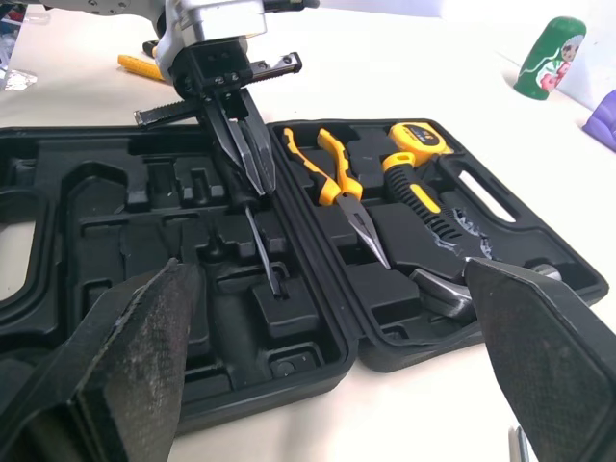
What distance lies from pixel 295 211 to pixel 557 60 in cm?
54.6

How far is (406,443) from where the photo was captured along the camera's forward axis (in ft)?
0.593

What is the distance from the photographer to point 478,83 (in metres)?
0.594

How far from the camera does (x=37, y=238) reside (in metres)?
0.200

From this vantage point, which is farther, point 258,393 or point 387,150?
point 387,150

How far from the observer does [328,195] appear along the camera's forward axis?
276mm

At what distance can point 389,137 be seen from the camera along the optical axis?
357 millimetres

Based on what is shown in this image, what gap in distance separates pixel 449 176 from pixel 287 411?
0.234m

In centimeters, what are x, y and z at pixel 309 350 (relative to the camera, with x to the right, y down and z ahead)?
(0.0, 6.4, 20.0)

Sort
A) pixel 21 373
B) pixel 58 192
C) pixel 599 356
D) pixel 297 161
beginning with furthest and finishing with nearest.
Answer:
pixel 297 161 > pixel 58 192 > pixel 21 373 > pixel 599 356

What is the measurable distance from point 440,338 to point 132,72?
40.9cm

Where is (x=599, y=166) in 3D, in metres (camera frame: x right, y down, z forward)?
(0.356, -0.078, 0.456)

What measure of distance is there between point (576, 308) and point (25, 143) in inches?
12.93

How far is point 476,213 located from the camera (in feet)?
0.974

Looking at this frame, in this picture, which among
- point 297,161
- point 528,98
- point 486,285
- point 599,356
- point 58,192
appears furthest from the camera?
point 528,98

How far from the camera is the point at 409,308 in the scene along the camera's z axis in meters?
0.221

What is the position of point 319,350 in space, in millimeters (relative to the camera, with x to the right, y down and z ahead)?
(5, 64, 200)

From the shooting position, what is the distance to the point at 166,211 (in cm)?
25.7

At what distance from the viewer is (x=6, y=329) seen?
0.169 metres

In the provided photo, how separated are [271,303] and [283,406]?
5.2cm

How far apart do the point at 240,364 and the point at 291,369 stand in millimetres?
26

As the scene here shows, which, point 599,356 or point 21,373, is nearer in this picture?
point 599,356

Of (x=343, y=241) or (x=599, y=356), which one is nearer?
(x=599, y=356)
